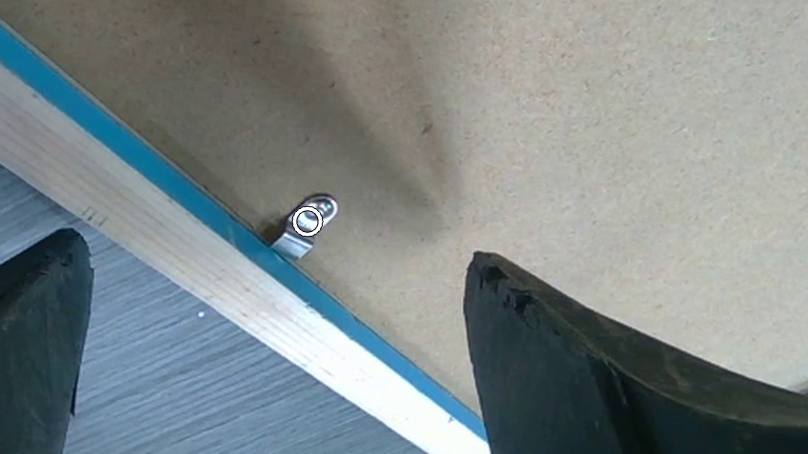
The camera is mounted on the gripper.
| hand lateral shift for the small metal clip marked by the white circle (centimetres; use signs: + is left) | -0.6 |
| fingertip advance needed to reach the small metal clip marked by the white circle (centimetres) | 1.3 |
